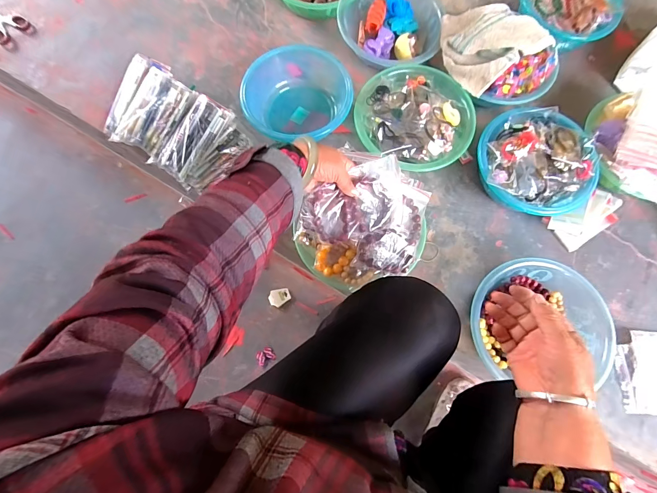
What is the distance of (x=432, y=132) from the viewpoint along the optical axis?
2.083ft

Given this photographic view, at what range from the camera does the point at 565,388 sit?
30.1 centimetres

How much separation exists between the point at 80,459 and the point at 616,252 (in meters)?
0.869

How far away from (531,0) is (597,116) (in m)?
0.322

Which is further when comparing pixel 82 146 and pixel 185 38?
pixel 82 146

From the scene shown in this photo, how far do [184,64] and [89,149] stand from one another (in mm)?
387

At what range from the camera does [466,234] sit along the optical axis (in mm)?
659

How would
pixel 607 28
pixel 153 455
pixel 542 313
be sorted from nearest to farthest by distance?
1. pixel 153 455
2. pixel 542 313
3. pixel 607 28

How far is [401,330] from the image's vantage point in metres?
0.368

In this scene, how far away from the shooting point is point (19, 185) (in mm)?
839

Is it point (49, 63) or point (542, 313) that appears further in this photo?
point (49, 63)

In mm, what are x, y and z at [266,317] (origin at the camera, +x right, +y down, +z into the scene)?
(-154, 176, 787)

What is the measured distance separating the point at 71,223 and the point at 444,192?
0.932 meters

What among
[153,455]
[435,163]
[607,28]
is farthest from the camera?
[607,28]

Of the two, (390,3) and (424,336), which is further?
(390,3)

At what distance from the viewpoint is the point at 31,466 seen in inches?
4.82

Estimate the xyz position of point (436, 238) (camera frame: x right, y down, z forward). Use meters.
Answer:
(0.221, -0.016, 0.654)

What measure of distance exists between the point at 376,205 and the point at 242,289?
0.898 feet

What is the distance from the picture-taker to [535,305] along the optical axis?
0.349 meters

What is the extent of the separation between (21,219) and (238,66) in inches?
27.25

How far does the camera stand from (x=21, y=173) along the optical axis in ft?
2.766

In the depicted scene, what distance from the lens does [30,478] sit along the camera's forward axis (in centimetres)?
12.0

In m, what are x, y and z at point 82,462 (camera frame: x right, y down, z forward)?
(-0.102, 0.090, 0.132)
